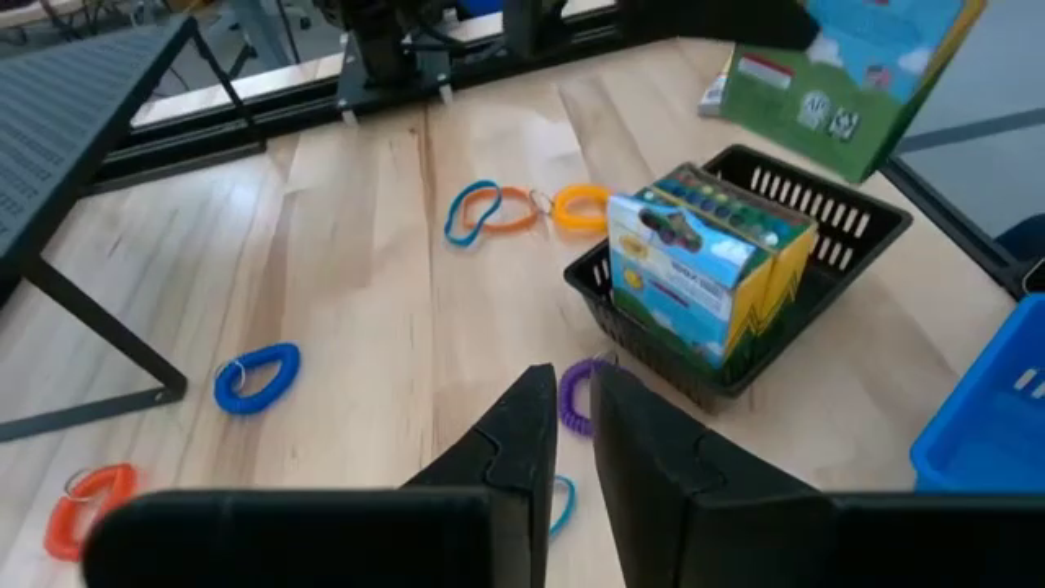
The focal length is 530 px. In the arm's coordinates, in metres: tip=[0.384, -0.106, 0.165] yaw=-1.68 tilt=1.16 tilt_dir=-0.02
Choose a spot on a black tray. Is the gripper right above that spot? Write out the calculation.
Black tray: pixel (866, 222)
Going straight down, the gripper lands: below the image
Error right in the image: about 0.155 m
Error up in the image: about 0.172 m
Image right, in the arm's axes = (cos(yaw), sin(yaw)) = (cos(-1.68), sin(-1.68)) = (-0.109, -0.994)
Image up, in the arm's axes = (-sin(yaw), cos(yaw)) = (0.994, -0.109)
Move = error right * image right + error up * image up = 0.155 * (-0.109, -0.994) + 0.172 * (0.994, -0.109) = (0.154, -0.173) m
Target = tip + move = (0.384, -0.106) + (0.154, -0.173) = (0.538, -0.279) m
Distance to move = sqrt(0.154^2 + (-0.173)^2) = 0.232 m
Lined up (within 0.02 m)? 0.232 >= 0.02, so no
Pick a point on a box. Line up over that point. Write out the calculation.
Box: pixel (709, 244)
Going straight down, the gripper lands: below the image
Error right in the image: about 0.053 m
Error up in the image: about 0.102 m
Image right, in the arm's axes = (cos(yaw), sin(yaw)) = (cos(-1.68), sin(-1.68)) = (-0.109, -0.994)
Image up, in the arm's axes = (-sin(yaw), cos(yaw)) = (0.994, -0.109)
Move = error right * image right + error up * image up = 0.053 * (-0.109, -0.994) + 0.102 * (0.994, -0.109) = (0.096, -0.064) m
Target = tip + move = (0.384, -0.106) + (0.096, -0.064) = (0.480, -0.170) m
Distance to move = sqrt(0.096^2 + (-0.064)^2) = 0.115 m
Lined up already (within 0.02 m)? 0.115 >= 0.02, so no
